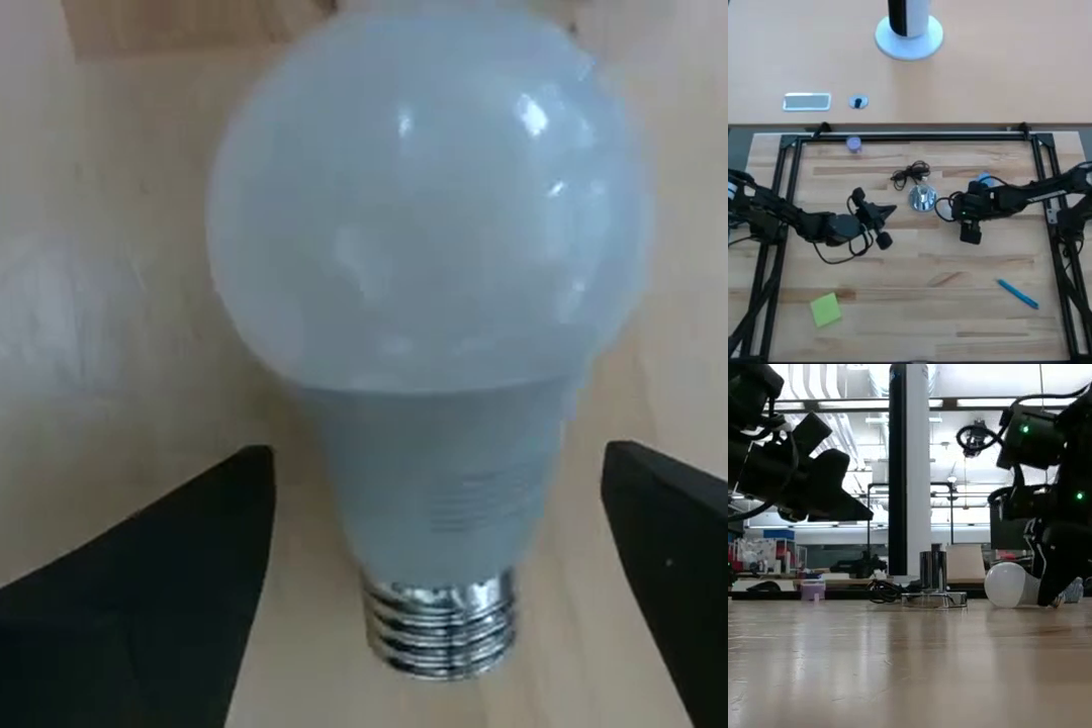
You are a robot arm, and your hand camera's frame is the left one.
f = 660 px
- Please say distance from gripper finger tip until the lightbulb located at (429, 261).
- Looks like 4.0 centimetres.
